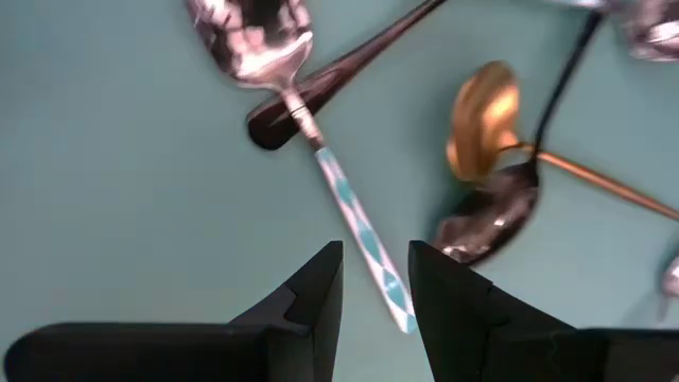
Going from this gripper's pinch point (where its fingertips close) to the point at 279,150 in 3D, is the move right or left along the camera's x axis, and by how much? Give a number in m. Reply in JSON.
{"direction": "left", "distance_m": 0.038}

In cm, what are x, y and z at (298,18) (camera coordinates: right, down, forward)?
(-1.7, -6.8, 13.2)

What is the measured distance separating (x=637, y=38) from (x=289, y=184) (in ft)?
0.660

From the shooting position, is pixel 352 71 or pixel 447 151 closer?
pixel 352 71

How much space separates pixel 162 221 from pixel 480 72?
153 mm

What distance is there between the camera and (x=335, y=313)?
83mm

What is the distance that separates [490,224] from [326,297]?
133 millimetres

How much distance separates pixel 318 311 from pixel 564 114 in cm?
20.0

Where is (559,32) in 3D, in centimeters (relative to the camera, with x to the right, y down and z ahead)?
(11.5, -8.6, 17.9)

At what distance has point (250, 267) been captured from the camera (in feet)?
0.537

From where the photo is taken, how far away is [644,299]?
27.2 centimetres

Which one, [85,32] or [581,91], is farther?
[581,91]

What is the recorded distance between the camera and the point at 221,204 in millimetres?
151

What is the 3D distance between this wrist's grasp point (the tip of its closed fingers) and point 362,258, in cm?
7.3

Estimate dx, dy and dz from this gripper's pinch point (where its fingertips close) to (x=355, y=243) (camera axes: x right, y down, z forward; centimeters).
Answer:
(-0.3, 0.6, 6.8)

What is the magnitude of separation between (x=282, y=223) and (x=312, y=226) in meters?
0.015

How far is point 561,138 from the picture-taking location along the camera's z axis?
20.0 cm

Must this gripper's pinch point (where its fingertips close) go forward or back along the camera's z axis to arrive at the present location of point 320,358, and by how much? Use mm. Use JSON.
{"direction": "back", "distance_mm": 43}

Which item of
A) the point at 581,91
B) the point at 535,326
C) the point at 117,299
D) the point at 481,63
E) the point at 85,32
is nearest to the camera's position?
the point at 535,326

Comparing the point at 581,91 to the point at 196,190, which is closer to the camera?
the point at 196,190

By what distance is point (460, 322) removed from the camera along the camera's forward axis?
69mm

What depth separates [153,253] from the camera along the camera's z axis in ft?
0.486

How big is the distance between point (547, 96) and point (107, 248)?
0.230 meters

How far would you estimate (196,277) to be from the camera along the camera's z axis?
0.515ft

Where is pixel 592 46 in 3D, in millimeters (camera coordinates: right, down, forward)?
(139, -82, 188)

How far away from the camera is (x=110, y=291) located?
0.147 m

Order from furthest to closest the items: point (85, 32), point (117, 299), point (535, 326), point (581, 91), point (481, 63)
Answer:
point (581, 91)
point (481, 63)
point (117, 299)
point (85, 32)
point (535, 326)
